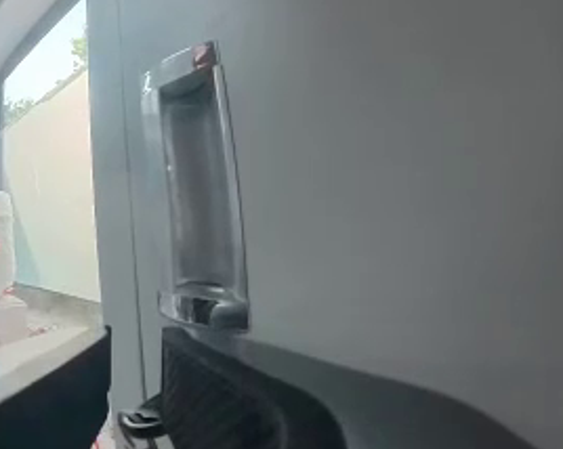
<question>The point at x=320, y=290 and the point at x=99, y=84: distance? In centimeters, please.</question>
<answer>roughly 14.2 cm</answer>
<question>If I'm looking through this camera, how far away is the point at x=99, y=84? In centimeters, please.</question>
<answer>Looks like 13.5 cm.</answer>
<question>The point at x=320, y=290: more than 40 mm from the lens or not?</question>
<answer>yes</answer>
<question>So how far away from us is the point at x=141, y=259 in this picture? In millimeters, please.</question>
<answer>131 mm, roughly.</answer>
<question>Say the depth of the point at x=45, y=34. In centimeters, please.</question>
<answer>Close to 144.8 cm.</answer>
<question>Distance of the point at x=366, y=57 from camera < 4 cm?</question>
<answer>no</answer>
